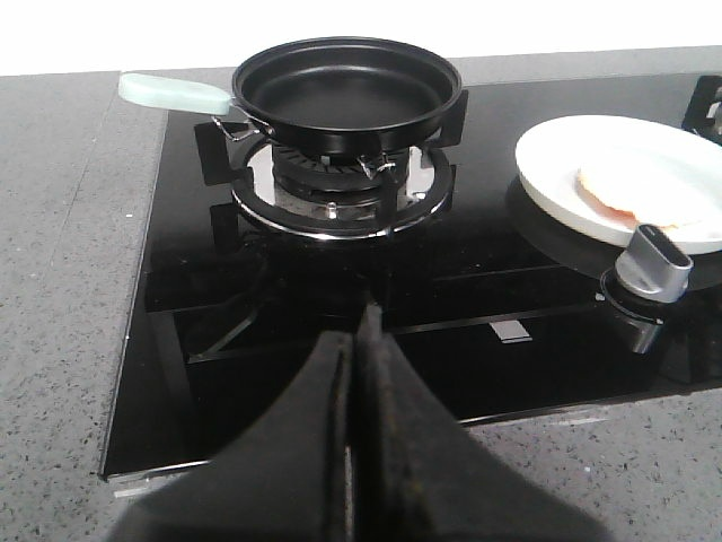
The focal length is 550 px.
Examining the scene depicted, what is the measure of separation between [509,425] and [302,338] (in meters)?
0.120

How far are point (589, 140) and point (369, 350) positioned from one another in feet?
1.469

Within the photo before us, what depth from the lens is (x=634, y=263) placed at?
13.63 inches

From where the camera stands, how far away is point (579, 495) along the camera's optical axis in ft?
0.830

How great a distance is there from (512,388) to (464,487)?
9.67 inches

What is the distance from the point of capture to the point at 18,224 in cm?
40.5

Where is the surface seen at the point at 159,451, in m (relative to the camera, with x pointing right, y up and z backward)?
(-0.095, -0.096, -0.261)

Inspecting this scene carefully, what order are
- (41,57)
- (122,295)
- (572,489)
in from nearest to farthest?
(572,489) → (122,295) → (41,57)

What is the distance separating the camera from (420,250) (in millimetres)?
385

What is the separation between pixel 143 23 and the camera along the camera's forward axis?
618 millimetres

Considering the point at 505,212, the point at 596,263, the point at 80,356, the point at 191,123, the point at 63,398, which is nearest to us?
the point at 63,398

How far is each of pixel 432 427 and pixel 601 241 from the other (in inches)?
14.09

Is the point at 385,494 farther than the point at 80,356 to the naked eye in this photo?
No

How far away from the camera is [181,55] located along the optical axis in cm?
64.7

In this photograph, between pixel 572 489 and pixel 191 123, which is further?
pixel 191 123

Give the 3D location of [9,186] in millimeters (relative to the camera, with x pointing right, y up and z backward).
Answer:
(-280, 47, -444)

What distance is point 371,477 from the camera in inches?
3.42

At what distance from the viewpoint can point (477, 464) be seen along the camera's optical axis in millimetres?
70

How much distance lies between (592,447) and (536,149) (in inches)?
10.53

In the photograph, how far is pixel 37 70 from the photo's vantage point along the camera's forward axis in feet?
2.055

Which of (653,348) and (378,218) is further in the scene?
(378,218)

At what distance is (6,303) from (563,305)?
343mm

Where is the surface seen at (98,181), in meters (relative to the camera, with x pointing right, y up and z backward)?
(-0.214, 0.053, -0.454)
